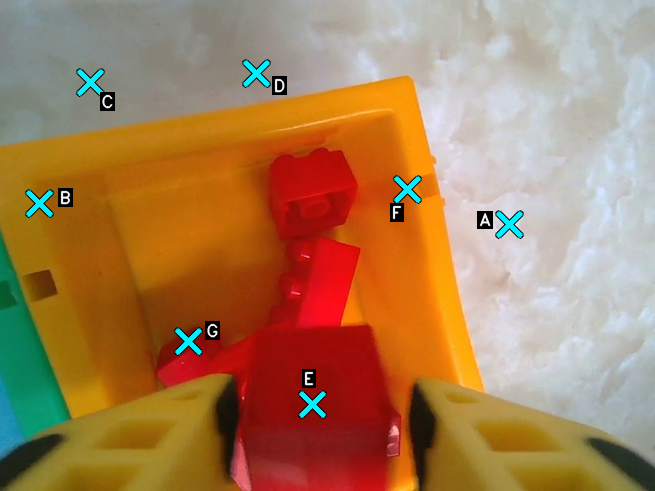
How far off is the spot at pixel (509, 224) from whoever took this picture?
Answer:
Approximately 9.1 inches.
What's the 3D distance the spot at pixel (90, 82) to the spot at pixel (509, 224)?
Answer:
Approximately 8.7 inches.
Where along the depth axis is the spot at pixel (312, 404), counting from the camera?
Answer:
Approximately 3.2 inches.
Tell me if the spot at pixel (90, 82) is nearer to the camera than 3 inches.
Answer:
No.
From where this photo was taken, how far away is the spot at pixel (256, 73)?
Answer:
Approximately 7.3 inches.
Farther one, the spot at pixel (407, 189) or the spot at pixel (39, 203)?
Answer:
The spot at pixel (407, 189).
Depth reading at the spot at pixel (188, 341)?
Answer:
Approximately 6.5 inches.
